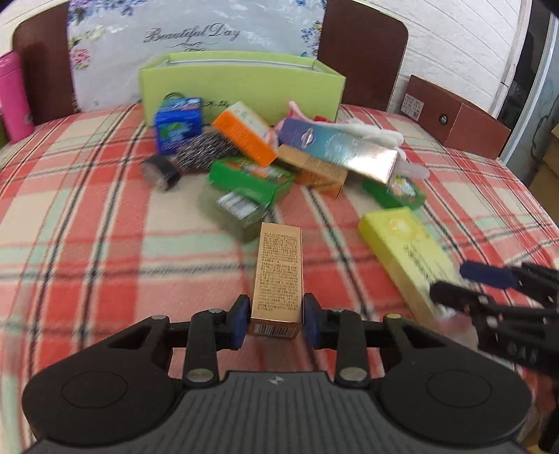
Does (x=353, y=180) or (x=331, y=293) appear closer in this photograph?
(x=331, y=293)

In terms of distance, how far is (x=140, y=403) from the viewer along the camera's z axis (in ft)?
0.15

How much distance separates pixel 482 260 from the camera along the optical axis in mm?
243

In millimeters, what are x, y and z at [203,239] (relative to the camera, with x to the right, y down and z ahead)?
(-59, 3, 204)

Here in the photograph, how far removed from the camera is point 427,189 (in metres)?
0.32

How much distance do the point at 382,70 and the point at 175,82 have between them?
1.463 ft

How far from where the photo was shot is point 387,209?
270 millimetres

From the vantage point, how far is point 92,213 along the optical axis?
0.20m

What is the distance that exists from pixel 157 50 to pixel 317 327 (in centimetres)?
49.6

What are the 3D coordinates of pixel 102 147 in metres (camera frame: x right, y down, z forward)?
(-0.231, -0.118, 0.275)

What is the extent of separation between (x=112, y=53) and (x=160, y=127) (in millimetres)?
277

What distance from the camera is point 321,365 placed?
14.8 cm

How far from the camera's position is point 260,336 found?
14.0 centimetres

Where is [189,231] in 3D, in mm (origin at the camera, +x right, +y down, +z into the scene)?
(-72, -4, 209)

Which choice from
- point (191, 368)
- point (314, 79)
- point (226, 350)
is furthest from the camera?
point (314, 79)

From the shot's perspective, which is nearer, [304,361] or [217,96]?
[304,361]

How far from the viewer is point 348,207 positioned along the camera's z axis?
0.26 m

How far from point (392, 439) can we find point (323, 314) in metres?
0.07

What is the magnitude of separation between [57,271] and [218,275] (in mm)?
142

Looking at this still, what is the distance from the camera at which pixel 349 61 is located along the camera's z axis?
43.6 centimetres

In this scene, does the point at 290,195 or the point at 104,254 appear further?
the point at 290,195

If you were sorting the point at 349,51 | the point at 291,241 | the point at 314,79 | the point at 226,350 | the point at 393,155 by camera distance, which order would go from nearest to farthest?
the point at 226,350 < the point at 291,241 < the point at 393,155 < the point at 314,79 < the point at 349,51

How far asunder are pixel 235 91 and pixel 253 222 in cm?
20.7
